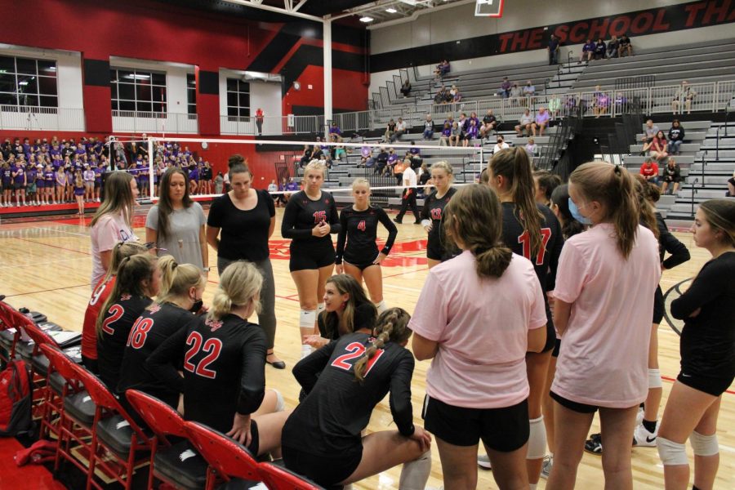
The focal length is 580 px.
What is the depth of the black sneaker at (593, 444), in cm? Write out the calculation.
Edge pixels: (595, 433), (595, 455)
Physical size across the view ≈ 13.8 cm
Size in the image = 455 - 433 = 22 px
Depth = focal length × physical size / size in the image = 580 × 13.8 / 22 = 363.8 cm
